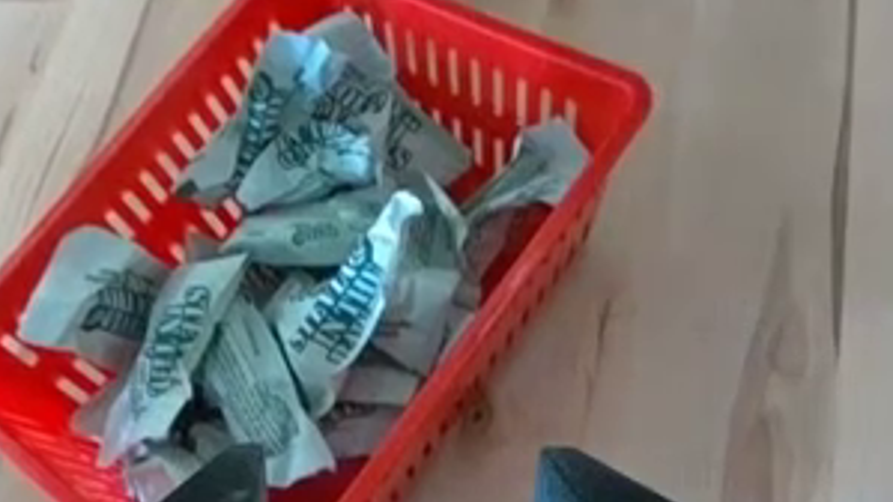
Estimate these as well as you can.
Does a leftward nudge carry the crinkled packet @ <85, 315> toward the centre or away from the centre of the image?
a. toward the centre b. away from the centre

b

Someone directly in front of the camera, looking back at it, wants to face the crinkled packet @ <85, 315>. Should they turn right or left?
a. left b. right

b

